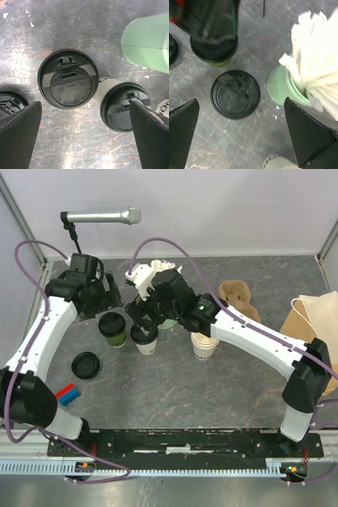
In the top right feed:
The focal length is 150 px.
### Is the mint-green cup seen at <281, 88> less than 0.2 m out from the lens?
No

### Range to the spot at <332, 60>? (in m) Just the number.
0.233

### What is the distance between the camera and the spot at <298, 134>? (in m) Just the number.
0.116

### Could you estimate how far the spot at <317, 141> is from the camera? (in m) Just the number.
0.088

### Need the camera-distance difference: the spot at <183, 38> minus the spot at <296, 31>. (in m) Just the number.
0.179

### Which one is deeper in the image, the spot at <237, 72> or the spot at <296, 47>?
spot at <237, 72>

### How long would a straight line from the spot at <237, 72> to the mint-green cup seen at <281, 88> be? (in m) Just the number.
0.091

